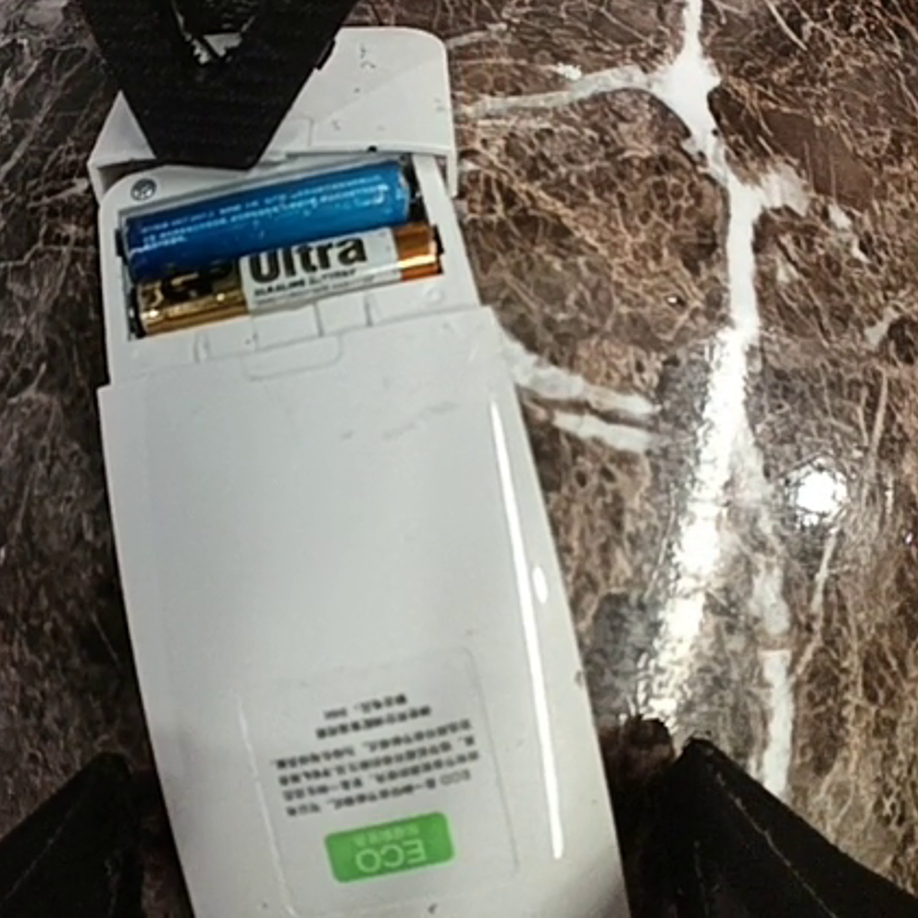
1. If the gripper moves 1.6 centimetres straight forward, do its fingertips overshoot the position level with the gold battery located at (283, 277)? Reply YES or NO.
NO
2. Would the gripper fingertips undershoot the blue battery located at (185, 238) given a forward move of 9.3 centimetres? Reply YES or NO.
NO
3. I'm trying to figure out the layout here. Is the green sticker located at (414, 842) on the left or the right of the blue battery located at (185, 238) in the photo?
right
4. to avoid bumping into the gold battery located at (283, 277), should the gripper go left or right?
right
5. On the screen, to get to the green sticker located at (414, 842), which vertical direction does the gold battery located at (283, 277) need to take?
down
